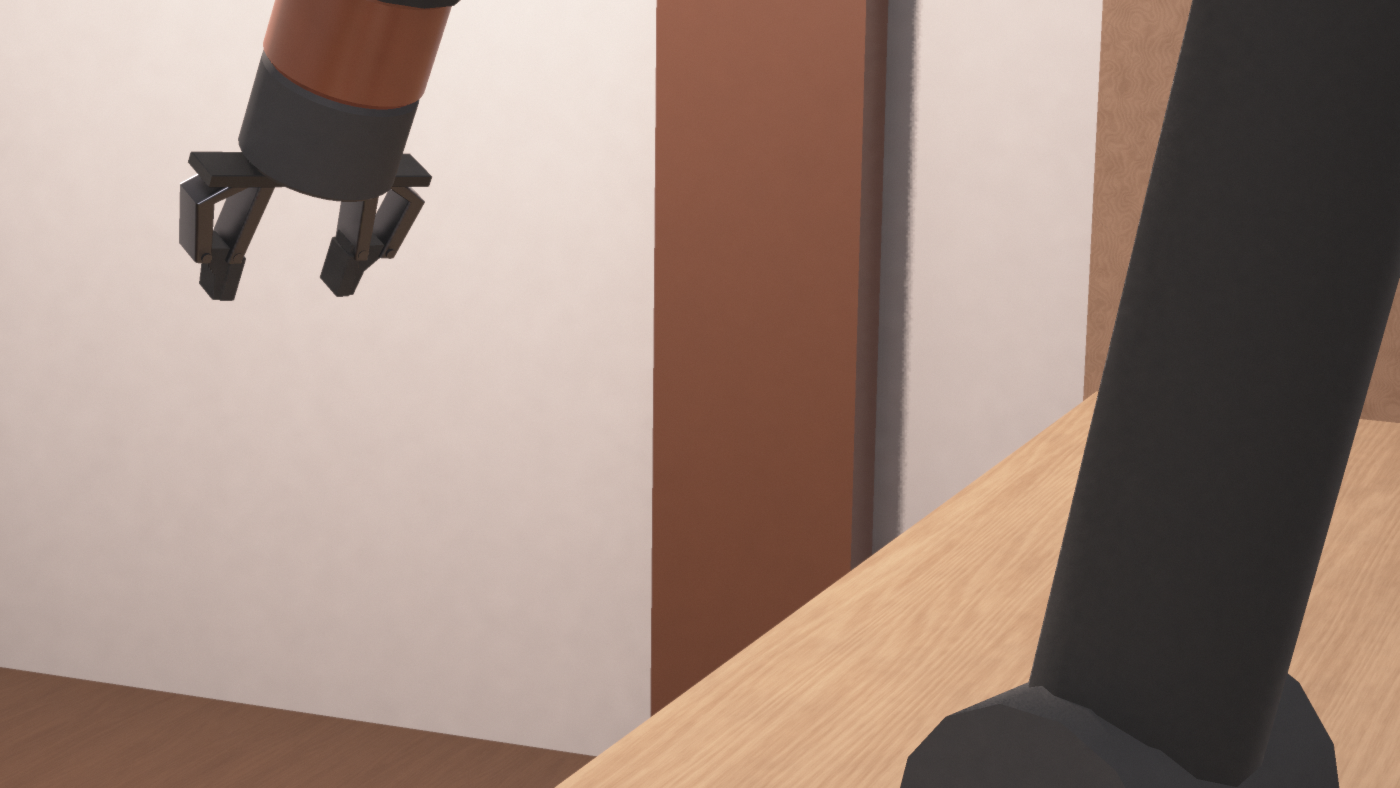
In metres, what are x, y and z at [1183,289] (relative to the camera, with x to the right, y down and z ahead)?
(0.142, -0.031, 0.700)

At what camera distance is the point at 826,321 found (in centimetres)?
326.6

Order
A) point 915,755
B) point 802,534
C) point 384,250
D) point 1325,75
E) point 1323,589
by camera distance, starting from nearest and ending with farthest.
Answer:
point 1325,75 < point 915,755 < point 384,250 < point 1323,589 < point 802,534

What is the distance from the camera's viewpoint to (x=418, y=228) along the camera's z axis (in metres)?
3.57

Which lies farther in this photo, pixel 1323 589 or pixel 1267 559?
pixel 1323 589

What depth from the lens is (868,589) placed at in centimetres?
153.4

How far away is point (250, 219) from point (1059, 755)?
45.1cm

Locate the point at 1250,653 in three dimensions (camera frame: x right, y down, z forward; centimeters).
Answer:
(16.9, 8.0, 73.2)

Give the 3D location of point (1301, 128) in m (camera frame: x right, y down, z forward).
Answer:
(0.169, -0.075, 0.670)

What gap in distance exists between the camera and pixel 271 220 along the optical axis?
143.81 inches

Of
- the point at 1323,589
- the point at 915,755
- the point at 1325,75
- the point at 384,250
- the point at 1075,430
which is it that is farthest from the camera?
the point at 1075,430

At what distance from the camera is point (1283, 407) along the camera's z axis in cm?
69.9

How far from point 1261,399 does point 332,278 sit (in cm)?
50.2

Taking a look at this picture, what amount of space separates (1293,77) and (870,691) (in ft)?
2.39

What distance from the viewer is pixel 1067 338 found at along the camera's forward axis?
325.9 centimetres

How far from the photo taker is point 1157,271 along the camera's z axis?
2.318 ft

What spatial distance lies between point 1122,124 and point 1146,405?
1.38 meters

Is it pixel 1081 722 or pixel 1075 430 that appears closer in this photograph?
pixel 1081 722

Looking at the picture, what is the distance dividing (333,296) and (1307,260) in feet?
10.01

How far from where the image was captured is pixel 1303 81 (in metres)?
0.67

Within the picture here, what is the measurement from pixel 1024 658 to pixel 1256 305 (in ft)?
2.43

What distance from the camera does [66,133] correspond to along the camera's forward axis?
3.75m

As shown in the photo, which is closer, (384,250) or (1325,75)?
(1325,75)
